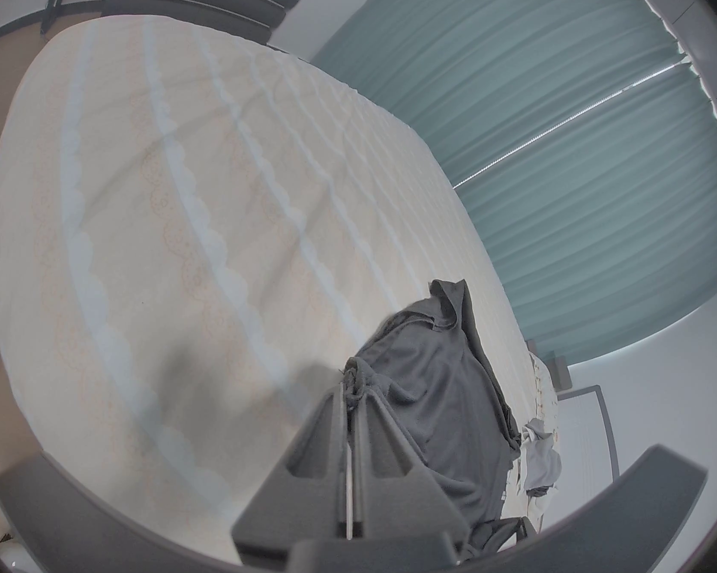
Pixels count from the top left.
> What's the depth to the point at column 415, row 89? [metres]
1.207 m
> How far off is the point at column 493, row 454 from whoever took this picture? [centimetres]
31.0 cm
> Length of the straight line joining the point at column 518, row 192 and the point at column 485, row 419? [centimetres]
144.0 cm
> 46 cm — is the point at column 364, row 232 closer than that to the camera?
Yes
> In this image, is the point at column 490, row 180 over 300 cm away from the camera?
No
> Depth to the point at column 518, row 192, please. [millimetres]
1189 mm
